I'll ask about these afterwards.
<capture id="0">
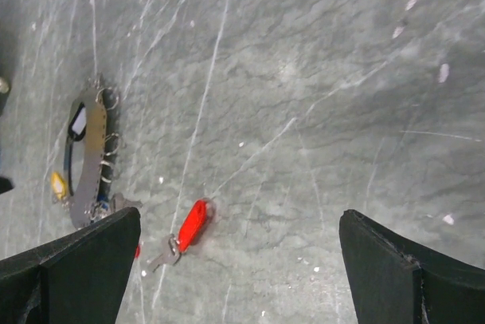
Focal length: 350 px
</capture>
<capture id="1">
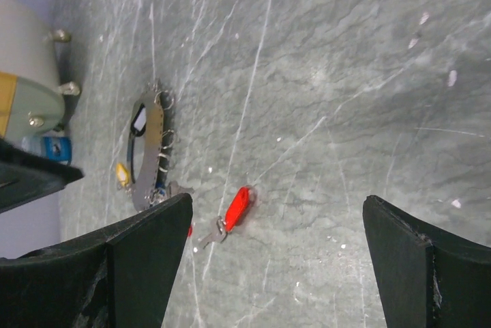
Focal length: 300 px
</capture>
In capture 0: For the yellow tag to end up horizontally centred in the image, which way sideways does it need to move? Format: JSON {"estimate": "right"}
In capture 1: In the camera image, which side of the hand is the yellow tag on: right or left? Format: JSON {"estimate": "left"}
